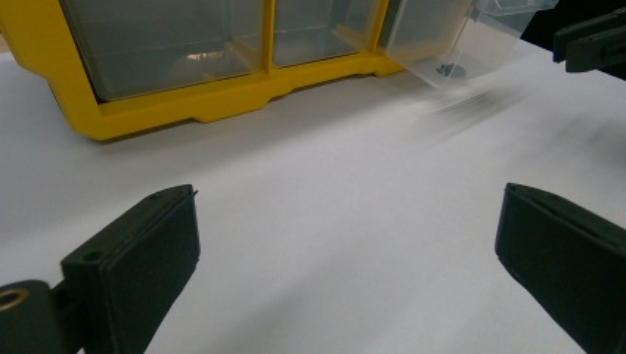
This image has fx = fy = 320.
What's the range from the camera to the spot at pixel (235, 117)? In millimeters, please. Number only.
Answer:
249
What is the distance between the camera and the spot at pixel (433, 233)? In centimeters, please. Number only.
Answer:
19.3
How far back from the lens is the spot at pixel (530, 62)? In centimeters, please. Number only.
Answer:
44.0
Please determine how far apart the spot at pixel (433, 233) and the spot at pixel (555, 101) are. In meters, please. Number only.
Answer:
0.288
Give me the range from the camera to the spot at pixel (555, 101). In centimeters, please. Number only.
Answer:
36.0
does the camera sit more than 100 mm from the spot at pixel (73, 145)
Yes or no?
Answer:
Yes
